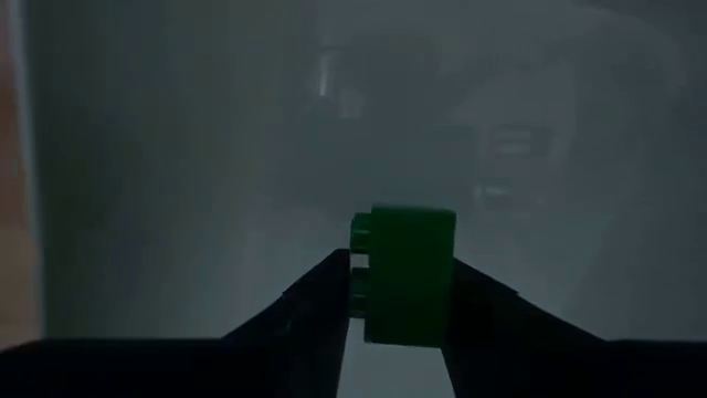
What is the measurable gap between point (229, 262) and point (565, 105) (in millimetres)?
134

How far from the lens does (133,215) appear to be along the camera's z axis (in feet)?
0.463

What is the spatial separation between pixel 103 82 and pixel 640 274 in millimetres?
204

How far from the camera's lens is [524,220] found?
0.418 feet

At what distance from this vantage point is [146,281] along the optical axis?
152 mm

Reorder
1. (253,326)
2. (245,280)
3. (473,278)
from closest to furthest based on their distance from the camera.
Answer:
1. (253,326)
2. (473,278)
3. (245,280)

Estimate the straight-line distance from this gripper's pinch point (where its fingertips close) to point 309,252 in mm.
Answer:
42

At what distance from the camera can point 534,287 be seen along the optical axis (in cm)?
13.6

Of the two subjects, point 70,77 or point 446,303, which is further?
point 70,77

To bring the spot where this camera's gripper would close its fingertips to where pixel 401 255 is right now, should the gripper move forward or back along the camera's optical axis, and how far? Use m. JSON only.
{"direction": "back", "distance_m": 0.021}

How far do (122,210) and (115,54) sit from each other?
5.8cm

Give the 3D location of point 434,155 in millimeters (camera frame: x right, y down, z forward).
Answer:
(26, -16, 122)

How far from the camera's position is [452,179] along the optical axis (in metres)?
0.124

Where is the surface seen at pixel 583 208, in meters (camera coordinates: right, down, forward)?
(0.079, 0.003, 0.124)

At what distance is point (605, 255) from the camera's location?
130mm

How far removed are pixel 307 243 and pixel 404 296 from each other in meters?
0.060

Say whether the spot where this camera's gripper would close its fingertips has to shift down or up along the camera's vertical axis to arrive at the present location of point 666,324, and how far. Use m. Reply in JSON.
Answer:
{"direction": "down", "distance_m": 0.029}

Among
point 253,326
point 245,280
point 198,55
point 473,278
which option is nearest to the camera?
point 253,326

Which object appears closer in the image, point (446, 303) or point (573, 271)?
point (446, 303)

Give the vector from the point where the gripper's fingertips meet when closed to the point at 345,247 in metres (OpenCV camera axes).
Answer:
(-0.015, -0.001, 0.028)

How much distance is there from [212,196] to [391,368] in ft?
0.343

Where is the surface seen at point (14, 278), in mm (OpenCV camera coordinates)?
(-152, 34, 158)

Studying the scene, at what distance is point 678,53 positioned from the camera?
4.13 inches

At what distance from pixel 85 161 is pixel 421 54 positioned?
0.423ft

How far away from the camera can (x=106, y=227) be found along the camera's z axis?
0.144 meters

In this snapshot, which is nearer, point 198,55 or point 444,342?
point 444,342

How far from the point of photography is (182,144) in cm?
12.9
